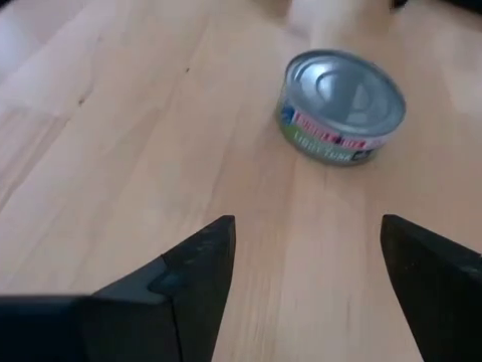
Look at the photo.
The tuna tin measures seventy-six millimetres across.
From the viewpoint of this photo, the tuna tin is two hundred thirteen millimetres away.
